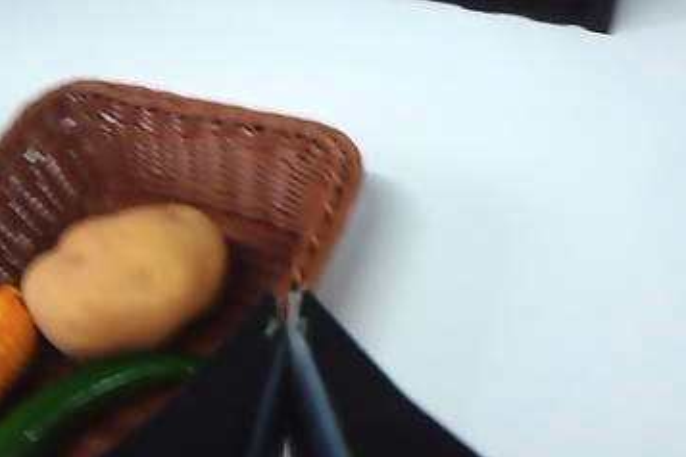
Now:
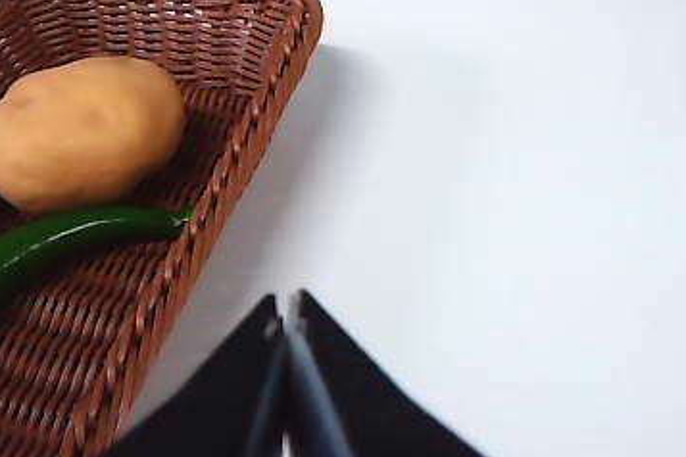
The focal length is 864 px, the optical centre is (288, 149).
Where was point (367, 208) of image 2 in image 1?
[401, 355]
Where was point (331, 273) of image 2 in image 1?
hidden
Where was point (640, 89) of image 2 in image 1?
[672, 238]
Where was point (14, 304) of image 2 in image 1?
[61, 449]
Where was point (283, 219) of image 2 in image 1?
hidden
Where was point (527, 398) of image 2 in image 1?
out of view
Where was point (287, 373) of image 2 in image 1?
on the gripper
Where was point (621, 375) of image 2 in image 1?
out of view
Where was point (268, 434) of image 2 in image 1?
on the gripper
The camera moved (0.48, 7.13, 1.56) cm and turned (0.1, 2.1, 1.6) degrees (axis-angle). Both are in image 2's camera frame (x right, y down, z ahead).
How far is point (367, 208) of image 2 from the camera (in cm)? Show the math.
In image 1: (401, 355)
Lens distortion: small
Corrected for the turn = (401, 355) rotated by (-0.1, -2.1, -1.6) degrees = (375, 353)
Shift in y = 353 - 208 = 145 px
Pixels from centre = 353 - 149 = 204 px
Depth = (focal length × move down - pixels from centre × move ahead) / shift = (864 × 7.13 - 204 × 1.56) / 145 = (6160.32 - 318.24) / 145 = 5842.08 / 145 = 40.3 cm
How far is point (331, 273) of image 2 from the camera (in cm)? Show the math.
In image 1: hidden, so can't triangulate
Depth by eye ≈ 38.0 cm
